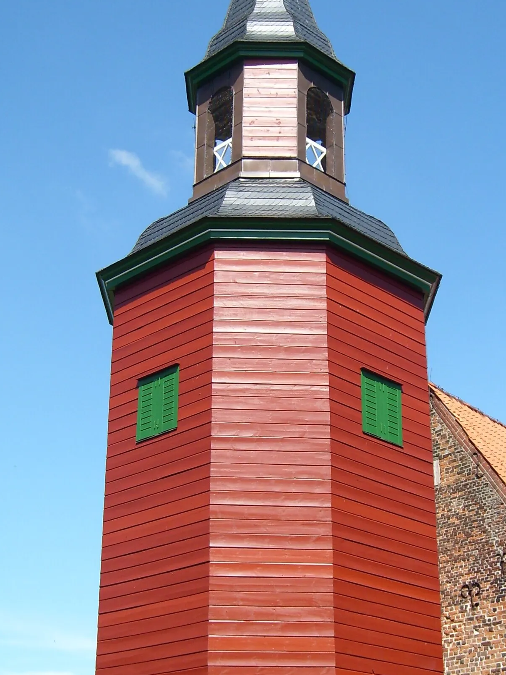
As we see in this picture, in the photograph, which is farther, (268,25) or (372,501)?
(268,25)

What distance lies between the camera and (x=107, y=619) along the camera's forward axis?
55.2 ft

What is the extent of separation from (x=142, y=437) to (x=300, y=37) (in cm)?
775

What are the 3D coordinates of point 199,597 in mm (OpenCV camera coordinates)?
(-739, 3592, 15305)

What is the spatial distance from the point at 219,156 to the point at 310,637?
349 inches

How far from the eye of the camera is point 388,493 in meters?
17.0

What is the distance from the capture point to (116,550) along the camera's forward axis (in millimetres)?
17105

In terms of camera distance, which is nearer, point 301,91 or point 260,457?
point 260,457

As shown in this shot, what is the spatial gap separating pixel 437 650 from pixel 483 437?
7394 millimetres

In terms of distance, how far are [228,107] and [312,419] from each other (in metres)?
6.64

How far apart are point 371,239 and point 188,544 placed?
5.83 meters

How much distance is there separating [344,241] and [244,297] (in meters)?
1.91

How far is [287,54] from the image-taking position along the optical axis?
1952 centimetres

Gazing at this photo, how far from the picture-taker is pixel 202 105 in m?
20.4

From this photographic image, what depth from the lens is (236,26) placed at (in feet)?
67.1

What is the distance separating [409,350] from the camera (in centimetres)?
1874

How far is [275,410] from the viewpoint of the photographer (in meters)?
16.4

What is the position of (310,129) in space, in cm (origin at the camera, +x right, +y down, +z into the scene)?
(103, -375, 1998)

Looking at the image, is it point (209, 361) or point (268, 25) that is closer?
point (209, 361)

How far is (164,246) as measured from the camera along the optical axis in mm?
18113

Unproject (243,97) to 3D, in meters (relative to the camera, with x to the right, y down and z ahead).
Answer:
(-0.16, -4.18, 19.34)
